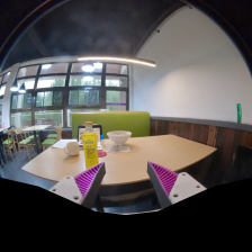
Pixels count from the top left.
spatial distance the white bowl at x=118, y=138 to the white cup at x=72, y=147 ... 1 foot
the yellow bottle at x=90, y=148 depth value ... 1 foot
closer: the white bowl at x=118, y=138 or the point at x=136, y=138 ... the white bowl at x=118, y=138
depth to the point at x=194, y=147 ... 2 feet
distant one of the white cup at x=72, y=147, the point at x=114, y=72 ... the point at x=114, y=72
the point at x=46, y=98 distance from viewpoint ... 8 feet
